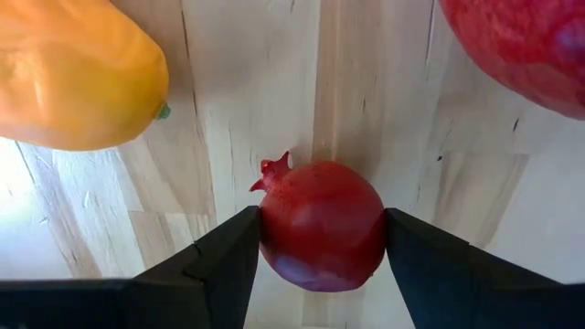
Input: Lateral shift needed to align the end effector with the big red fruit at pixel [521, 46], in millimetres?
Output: Right by 29 millimetres.
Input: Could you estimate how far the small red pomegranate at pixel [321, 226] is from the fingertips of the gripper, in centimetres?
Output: 1.6 centimetres.
